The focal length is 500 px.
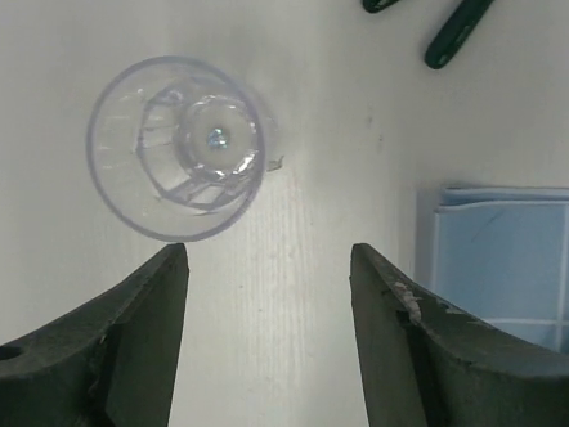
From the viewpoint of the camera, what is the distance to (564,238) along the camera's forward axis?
0.963 ft

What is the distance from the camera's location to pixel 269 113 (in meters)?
0.301

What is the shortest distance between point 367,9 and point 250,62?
7.4cm

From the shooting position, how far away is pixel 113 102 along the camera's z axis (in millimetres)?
312

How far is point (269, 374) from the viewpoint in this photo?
0.337 meters

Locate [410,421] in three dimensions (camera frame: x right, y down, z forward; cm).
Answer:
(2.1, 3.5, 8.6)

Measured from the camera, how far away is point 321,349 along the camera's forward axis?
328 millimetres

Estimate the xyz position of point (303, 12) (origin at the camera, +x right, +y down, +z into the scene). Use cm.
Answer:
(1.1, -11.7, 28.6)

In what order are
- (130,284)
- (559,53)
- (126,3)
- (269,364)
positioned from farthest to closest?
1. (269,364)
2. (126,3)
3. (559,53)
4. (130,284)

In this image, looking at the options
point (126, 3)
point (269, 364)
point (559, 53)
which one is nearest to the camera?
point (559, 53)

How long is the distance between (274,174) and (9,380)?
0.849ft

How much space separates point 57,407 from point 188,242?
0.267m

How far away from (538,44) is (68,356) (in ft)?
0.945

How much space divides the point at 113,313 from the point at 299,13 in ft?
0.784

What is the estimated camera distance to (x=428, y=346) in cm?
7.9

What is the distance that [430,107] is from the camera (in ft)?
0.945

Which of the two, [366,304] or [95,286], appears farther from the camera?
[95,286]

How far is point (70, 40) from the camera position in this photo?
0.308 m

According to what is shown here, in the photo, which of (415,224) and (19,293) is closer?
(415,224)

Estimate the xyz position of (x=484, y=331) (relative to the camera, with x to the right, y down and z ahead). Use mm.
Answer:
(34, 20, 87)

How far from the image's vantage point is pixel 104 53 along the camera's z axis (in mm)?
307

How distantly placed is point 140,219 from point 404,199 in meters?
0.168

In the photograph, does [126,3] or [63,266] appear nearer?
[126,3]
